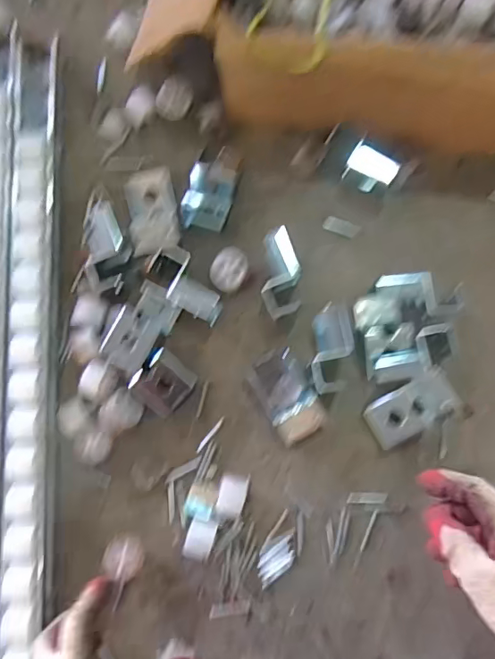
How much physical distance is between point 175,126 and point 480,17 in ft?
1.056

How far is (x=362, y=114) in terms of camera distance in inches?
20.13

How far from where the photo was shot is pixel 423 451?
506 mm

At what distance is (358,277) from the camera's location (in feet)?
1.782

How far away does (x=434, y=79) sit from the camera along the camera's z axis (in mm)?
451

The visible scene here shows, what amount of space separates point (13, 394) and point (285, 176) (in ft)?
1.180

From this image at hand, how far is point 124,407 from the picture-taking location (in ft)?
1.621

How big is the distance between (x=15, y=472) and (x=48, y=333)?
0.136 meters

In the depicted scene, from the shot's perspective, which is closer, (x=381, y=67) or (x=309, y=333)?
(x=381, y=67)

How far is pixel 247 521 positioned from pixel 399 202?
37.0 cm

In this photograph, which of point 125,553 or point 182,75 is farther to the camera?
point 182,75

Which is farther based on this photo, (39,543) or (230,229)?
(230,229)

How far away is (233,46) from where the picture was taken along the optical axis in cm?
46.3

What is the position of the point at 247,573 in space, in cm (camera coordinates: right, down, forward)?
(0.0, 23.9, 49.3)

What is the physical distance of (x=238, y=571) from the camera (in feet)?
1.618

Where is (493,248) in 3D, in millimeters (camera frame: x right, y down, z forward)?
(265, -87, 544)

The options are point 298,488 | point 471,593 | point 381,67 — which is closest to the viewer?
point 471,593

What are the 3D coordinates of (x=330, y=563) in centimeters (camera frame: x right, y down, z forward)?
(8.0, 22.8, 49.1)

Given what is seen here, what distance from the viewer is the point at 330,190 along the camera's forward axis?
21.72 inches

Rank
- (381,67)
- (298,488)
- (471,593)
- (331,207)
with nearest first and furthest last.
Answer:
(471,593) → (381,67) → (298,488) → (331,207)

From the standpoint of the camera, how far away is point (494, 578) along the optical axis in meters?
0.344

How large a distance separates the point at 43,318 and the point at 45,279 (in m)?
0.040

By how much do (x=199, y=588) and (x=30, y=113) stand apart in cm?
52.3
